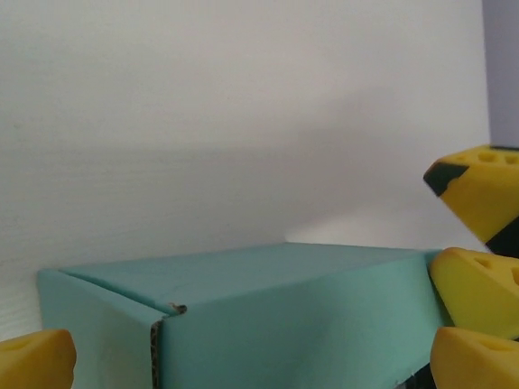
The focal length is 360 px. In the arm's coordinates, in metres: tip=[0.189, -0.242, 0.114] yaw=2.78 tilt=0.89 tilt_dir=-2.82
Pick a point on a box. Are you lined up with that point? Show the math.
Box: pixel (260, 325)
Where the gripper would land, going straight down: (246, 347)
Error right in the picture ≈ 0.000 m
Error up in the picture ≈ 0.006 m
Picture right, in the arm's axes = (cos(yaw), sin(yaw)) = (cos(2.78), sin(2.78)) = (-0.935, 0.354)
Picture up, in the arm's axes = (-sin(yaw), cos(yaw)) = (-0.354, -0.935)
Move = error right × picture right + error up × picture up = 0.000 × (-0.935, 0.354) + 0.006 × (-0.354, -0.935) = (-0.002, -0.006) m
New position = tip + move = (0.189, -0.242) + (-0.002, -0.006) = (0.187, -0.248) m
Length of the move = √((-0.002)² + (-0.006)²) = 0.006 m
Lined up (within 0.02 m)? 0.006 < 0.02, so yes
